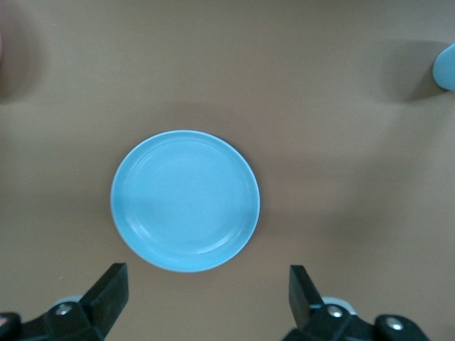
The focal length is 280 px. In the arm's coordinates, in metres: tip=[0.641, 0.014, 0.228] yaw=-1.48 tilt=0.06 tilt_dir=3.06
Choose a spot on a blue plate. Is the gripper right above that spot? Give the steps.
Blue plate: pixel (185, 200)
Spot straight below the gripper: (221, 187)
Offset right in the image ≈ -0.051 m
Offset up in the image ≈ -0.018 m
Image right, in the arm's axes = (cos(yaw), sin(yaw)) = (cos(-1.48), sin(-1.48)) = (0.091, -0.996)
Image up, in the arm's axes = (-sin(yaw), cos(yaw)) = (0.996, 0.091)
Move = offset right * image right + offset up * image up = -0.051 * (0.091, -0.996) + (-0.018) * (0.996, 0.091) = (-0.023, 0.049) m
Goal = tip + move = (0.641, 0.014) + (-0.023, 0.049) = (0.618, 0.063) m
Distance to move = sqrt((-0.023)^2 + 0.049^2) = 0.054 m
Lined up (within 0.02 m)? 0.054 >= 0.02, so no
